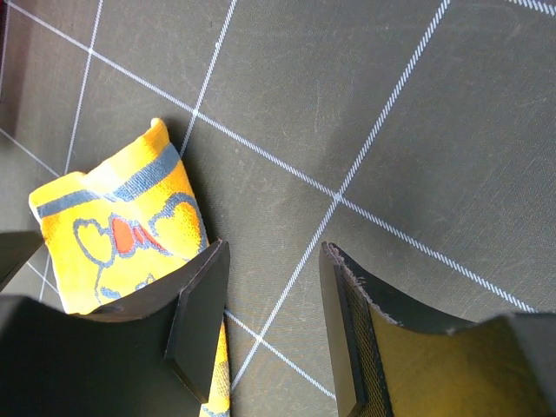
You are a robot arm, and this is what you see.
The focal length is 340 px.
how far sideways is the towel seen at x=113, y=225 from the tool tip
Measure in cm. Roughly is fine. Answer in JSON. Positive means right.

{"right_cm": -12}

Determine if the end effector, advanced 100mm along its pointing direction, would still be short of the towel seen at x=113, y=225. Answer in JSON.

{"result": false}

